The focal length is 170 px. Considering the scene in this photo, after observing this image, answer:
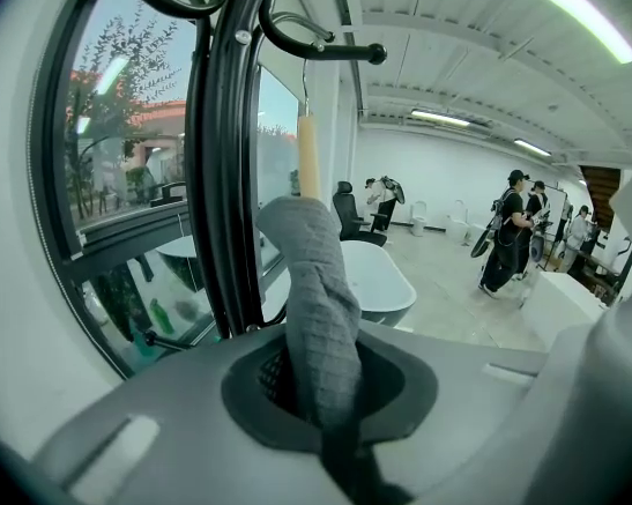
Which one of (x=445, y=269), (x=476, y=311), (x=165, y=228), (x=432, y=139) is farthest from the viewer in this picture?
(x=432, y=139)

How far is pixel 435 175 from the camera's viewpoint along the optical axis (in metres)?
3.270

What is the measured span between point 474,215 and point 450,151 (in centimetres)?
168.2

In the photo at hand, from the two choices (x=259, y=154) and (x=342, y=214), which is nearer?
(x=259, y=154)

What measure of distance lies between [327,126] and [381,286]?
4.497 feet

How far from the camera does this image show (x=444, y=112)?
207.6 centimetres

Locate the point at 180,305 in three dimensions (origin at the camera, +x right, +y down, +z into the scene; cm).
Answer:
(-53.9, 22.3, 60.0)

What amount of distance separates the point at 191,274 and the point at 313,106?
1462mm

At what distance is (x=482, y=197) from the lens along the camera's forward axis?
3059 mm

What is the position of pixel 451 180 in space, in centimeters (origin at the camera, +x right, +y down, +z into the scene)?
(314.8, -161.0, 319.6)

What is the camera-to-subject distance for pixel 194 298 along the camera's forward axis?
65.8 cm

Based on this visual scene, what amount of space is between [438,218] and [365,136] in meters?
2.659

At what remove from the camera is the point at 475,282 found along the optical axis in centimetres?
195.2

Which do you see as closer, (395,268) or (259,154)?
(259,154)

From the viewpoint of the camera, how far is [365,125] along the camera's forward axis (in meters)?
3.175

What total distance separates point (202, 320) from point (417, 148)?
455.0 cm

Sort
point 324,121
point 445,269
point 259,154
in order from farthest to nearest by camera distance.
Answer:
point 445,269, point 324,121, point 259,154

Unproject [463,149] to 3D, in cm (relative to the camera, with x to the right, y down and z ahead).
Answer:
(338.1, -228.0, 279.9)

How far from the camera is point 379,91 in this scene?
6.786 feet

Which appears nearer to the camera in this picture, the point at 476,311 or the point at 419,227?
the point at 476,311

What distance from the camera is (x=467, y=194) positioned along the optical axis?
10.442 feet

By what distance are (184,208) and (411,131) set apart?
14.074ft

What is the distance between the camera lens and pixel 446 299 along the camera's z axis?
1718 mm
